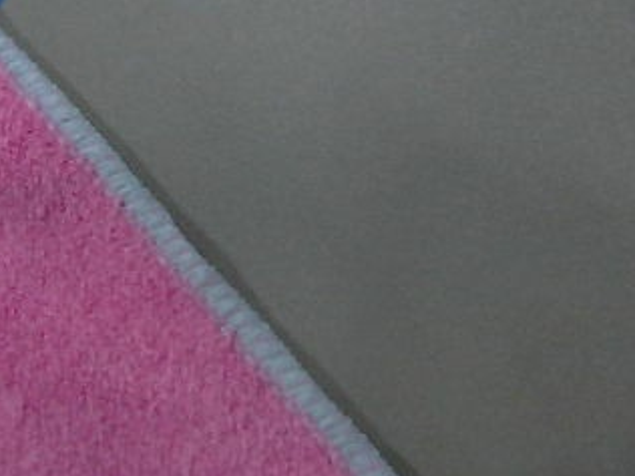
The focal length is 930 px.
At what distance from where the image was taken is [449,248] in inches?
6.97

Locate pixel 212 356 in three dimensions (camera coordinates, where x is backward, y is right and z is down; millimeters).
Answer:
(-190, -21, 24)

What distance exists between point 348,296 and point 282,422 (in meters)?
0.028

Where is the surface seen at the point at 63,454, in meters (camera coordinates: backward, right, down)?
(-0.201, -0.053, 0.045)

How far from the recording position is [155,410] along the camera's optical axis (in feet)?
0.636

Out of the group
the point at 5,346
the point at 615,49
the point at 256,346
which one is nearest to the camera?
the point at 615,49

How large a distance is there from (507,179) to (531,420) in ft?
0.145

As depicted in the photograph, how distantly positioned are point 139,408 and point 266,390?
0.028 metres

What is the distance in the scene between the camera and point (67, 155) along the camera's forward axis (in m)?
0.203

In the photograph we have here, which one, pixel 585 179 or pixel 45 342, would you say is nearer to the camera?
pixel 585 179

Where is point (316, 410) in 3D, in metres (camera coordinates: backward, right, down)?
(-0.182, 0.000, 0.033)

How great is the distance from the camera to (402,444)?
0.589 ft

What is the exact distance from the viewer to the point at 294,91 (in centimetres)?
18.9

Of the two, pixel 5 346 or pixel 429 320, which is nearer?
pixel 429 320

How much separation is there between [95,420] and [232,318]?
0.123 ft

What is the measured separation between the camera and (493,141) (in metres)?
0.174

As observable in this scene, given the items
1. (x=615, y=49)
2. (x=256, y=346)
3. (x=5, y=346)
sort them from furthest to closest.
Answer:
(x=5, y=346) → (x=256, y=346) → (x=615, y=49)

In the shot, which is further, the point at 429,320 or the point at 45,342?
the point at 45,342

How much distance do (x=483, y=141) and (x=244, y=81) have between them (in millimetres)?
52

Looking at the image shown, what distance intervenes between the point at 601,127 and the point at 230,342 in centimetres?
8.4

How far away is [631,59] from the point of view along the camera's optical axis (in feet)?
0.543

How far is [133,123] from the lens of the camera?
20.2 cm

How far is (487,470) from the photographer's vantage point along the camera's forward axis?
174 millimetres
